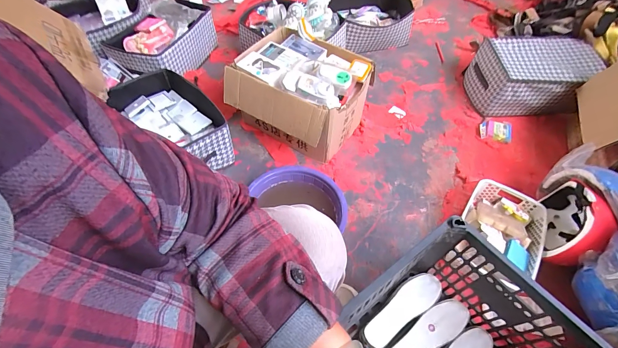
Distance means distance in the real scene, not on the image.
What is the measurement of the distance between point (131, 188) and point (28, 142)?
2.24 inches

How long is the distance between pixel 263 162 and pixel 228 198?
0.76m

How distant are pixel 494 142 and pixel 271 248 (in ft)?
3.62

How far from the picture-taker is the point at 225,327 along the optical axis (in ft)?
1.29

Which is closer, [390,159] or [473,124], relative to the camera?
[390,159]

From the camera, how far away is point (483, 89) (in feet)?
4.04

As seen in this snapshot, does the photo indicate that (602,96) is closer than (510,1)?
Yes

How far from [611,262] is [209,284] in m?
0.83

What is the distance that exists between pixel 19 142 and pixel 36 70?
41 millimetres

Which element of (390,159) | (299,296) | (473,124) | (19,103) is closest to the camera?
(19,103)

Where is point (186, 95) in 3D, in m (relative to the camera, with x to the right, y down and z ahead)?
(-0.467, -0.296, 1.099)

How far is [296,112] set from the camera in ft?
2.78

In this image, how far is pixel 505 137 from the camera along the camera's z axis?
1.13 m

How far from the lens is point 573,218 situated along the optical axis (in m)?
0.84

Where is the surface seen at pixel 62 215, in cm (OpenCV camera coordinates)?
(-14.3, 2.4, 16.7)

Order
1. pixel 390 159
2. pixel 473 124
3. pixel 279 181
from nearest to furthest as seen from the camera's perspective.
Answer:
1. pixel 279 181
2. pixel 390 159
3. pixel 473 124

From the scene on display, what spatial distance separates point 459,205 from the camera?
954 mm

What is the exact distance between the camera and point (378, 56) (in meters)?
1.47

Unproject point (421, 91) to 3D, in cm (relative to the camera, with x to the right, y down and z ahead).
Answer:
(50.0, -36.6, 130.4)

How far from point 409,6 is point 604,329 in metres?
1.45

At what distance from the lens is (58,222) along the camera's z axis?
0.17m

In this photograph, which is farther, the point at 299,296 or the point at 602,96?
the point at 602,96

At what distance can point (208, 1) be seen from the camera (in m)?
2.05
